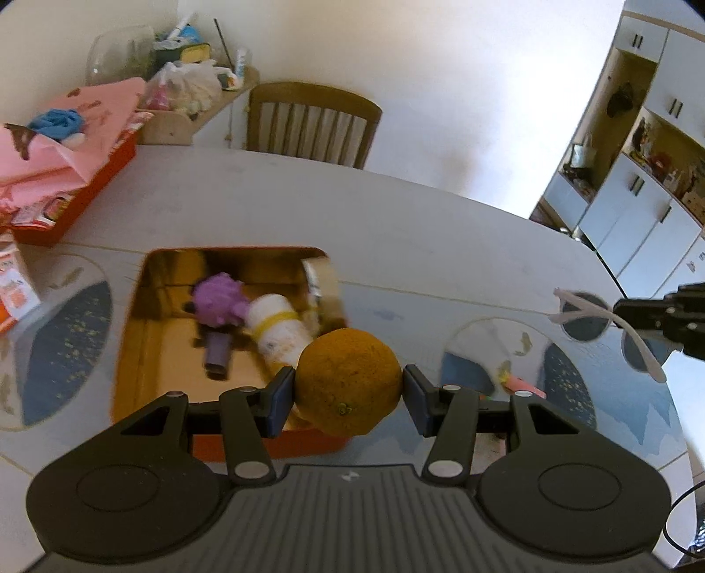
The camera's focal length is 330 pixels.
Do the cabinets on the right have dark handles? Yes, they do.
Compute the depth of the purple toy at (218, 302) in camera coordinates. 27.4 centimetres
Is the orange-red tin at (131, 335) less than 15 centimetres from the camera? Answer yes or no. no
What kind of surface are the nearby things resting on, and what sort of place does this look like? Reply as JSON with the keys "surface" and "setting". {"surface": "table with a patterned covering", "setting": "room in a home"}
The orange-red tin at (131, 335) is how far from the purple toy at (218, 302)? 8.4 centimetres
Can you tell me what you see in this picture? My black gripper is holding a round orange fruit over a table with an open box of assorted things on it, with a wooden chair and white cabinets beyond.
